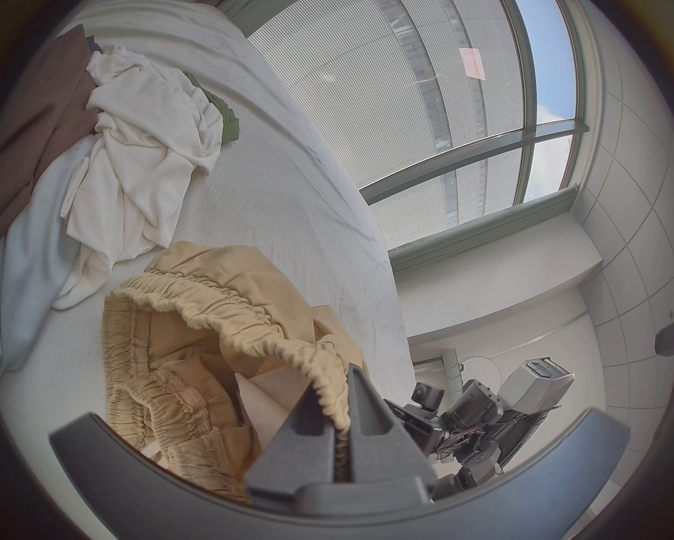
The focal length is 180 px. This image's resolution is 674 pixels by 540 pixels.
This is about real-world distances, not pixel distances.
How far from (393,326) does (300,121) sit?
0.99m

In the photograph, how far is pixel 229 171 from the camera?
23.6 centimetres

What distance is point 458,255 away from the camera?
183.3 cm

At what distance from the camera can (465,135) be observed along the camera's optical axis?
100.1cm

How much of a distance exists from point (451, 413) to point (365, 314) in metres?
0.37

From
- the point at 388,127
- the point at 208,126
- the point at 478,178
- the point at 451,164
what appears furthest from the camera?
the point at 478,178

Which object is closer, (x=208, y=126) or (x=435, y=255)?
(x=208, y=126)

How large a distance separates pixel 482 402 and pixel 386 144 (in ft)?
4.67

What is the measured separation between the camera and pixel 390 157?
1.19 m

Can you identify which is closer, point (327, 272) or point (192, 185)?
point (192, 185)

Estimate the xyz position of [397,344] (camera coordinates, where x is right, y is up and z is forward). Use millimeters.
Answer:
(276, -343, 789)

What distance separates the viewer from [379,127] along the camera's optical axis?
1000 mm

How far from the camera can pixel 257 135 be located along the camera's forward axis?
0.32 m

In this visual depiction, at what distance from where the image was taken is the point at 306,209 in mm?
424

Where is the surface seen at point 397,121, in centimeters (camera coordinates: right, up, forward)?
(39.5, 98.1, 96.5)

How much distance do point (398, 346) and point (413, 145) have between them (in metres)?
1.33

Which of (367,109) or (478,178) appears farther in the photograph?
(478,178)

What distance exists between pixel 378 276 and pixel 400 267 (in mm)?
1270

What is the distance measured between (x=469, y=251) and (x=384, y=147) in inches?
58.53

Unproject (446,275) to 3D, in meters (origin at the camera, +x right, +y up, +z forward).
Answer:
(1.211, -0.060, 1.852)

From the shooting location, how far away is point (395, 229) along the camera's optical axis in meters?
1.73

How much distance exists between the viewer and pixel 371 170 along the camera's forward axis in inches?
50.40

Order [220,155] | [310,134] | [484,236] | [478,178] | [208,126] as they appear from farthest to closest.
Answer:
[484,236], [478,178], [310,134], [220,155], [208,126]
